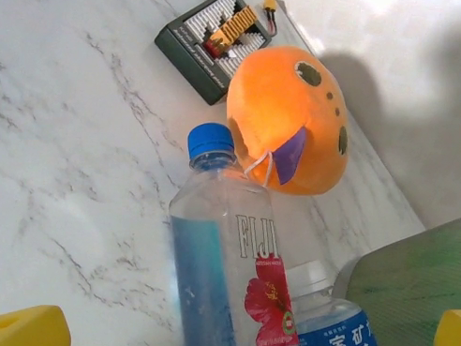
### Suppose a haze effect is added that grows stronger toward the top of the picture; which of the orange plush toy or the bottle at (242, 340) looks hazier?
the orange plush toy

### If fog creeps into the image from the top edge, which of the orange plush toy or the bottle at (242, 340) is swallowed first?
the orange plush toy

